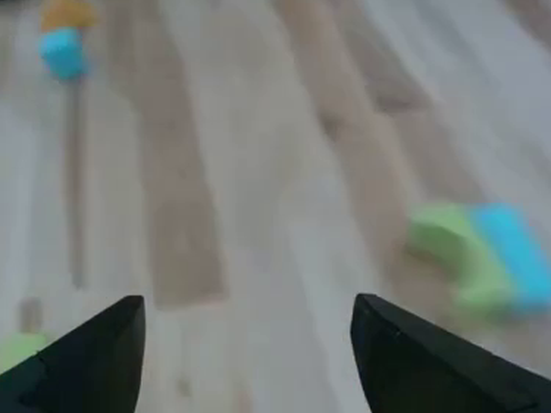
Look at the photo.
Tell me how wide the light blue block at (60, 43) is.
About 34 mm
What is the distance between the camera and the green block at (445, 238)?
About 264 mm
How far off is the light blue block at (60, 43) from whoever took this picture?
About 405 mm
